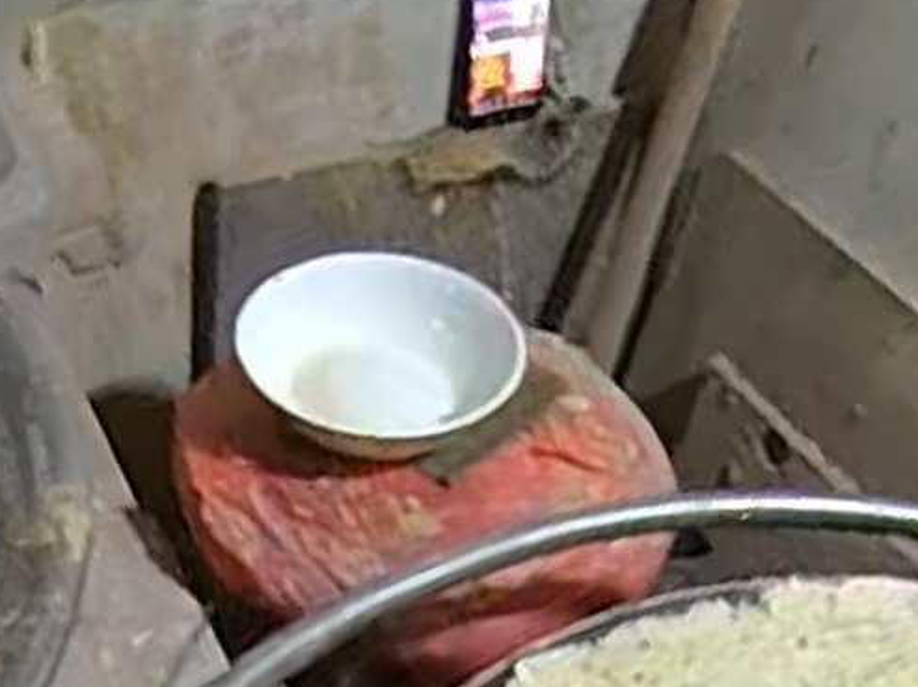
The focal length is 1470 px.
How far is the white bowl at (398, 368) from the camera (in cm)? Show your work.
Endpoints: (232, 352), (527, 352)
True size ≈ 19.6 cm
Size in the image = 527 - 232 = 295 px
Depth = focal length * true size / size in the image = 1470 * 19.6 / 295 = 97.7 cm
